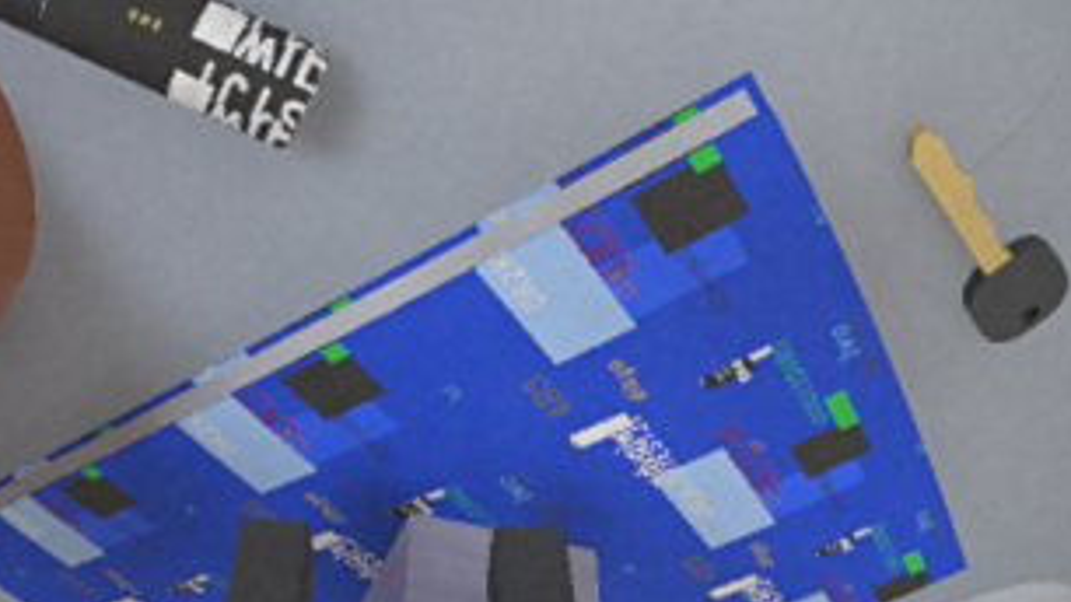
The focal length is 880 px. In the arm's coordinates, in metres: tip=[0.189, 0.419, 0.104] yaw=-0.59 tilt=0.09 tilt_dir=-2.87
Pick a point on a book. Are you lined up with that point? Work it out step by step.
Book: pixel (526, 393)
Where the gripper would land: (413, 427)
Error right in the image ≈ 0.017 m
Error up in the image ≈ 0.009 m
Image right, in the arm's axes = (cos(yaw), sin(yaw)) = (cos(-0.59), sin(-0.59)) = (0.831, -0.556)
Image up, in the arm's axes = (-sin(yaw), cos(yaw)) = (0.556, 0.831)
Move = error right · image right + error up · image up = 0.017 · (0.831, -0.556) + 0.009 · (0.556, 0.831) = (0.019, -0.002) m
Target = tip + move = (0.189, 0.419) + (0.019, -0.002) = (0.208, 0.417) m
Distance to move = √(0.019² + (-0.002)²) = 0.019 m
Lined up (within 0.02 m)? 0.019 < 0.02, so yes
